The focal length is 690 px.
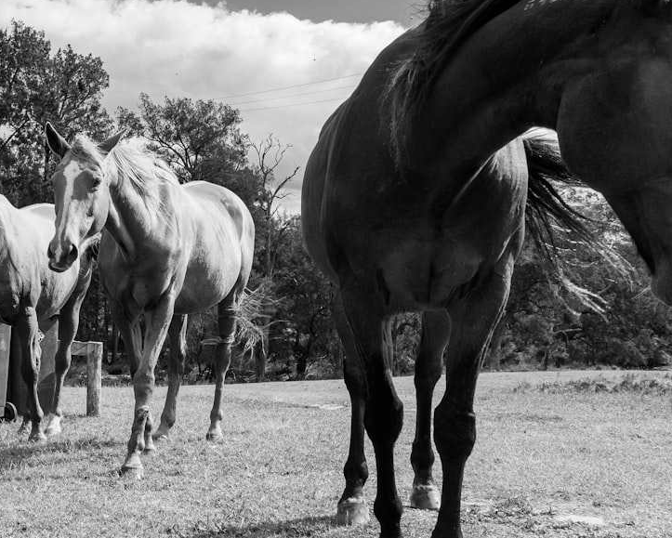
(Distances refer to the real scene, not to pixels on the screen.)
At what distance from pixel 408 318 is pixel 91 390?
24555 millimetres

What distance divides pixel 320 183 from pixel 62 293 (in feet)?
17.4

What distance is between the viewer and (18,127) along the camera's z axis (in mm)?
25349

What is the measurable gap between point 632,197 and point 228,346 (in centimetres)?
665

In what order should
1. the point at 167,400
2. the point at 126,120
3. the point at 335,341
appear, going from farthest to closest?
the point at 335,341, the point at 126,120, the point at 167,400

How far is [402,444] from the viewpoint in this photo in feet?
22.8

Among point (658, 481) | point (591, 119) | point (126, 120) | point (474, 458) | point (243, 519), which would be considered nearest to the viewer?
point (591, 119)

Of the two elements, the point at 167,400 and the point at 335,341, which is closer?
the point at 167,400

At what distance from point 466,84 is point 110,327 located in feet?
125

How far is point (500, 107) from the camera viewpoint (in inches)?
96.4

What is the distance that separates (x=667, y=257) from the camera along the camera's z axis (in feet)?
6.25

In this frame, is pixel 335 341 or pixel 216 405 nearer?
pixel 216 405

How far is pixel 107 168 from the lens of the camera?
5301 millimetres

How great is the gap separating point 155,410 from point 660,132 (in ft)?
29.0

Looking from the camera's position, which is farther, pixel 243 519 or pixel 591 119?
pixel 243 519

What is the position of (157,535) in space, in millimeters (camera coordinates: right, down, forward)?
(-965, 1442, 3659)

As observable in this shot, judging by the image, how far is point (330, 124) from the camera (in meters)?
4.41

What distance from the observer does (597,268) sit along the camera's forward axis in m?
4.85

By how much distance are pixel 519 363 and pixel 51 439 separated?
1430 inches

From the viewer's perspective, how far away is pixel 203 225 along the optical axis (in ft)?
23.4

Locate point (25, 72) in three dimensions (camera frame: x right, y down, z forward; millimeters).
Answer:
(-11883, -7534, 26244)

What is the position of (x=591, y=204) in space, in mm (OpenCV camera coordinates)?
(2921, -731, 7889)

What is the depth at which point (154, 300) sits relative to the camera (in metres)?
5.82
